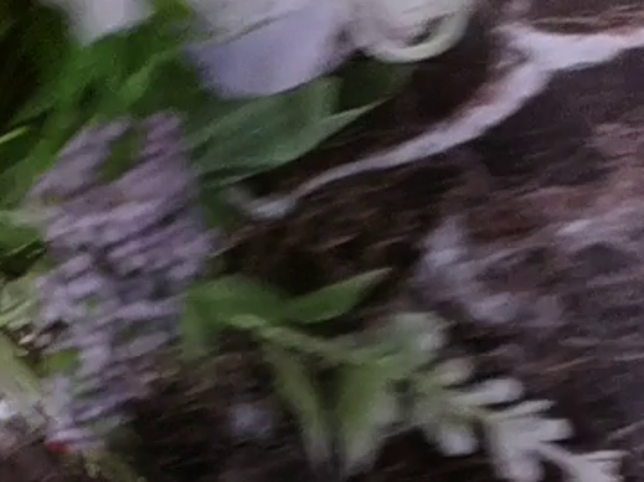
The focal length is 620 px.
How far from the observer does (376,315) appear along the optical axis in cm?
9.6

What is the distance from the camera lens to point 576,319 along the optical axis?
90 millimetres

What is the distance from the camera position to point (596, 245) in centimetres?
9.0

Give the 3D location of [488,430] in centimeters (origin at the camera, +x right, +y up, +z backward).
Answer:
(2.6, -2.9, -9.0)

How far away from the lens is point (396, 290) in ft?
0.315

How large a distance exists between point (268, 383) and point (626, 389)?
58mm

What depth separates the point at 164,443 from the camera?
0.099 metres

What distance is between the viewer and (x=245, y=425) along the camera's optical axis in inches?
3.87

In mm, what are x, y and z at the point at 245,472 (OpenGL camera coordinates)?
(-13, -38, -97)

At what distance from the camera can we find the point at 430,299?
3.75 inches

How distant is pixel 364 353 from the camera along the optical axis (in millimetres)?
96

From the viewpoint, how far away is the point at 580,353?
0.090m

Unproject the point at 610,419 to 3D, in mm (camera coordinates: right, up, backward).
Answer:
(46, -28, -87)
